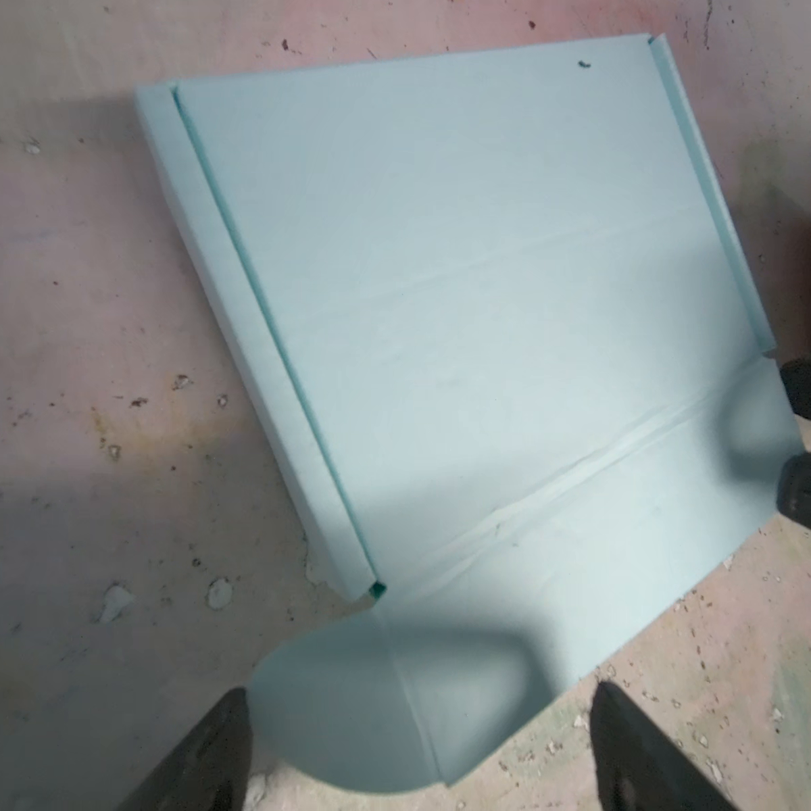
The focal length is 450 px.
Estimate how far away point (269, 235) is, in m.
0.092
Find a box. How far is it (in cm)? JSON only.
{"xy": [461, 295], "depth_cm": 10.7}
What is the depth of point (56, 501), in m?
0.109
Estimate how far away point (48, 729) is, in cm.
10.4
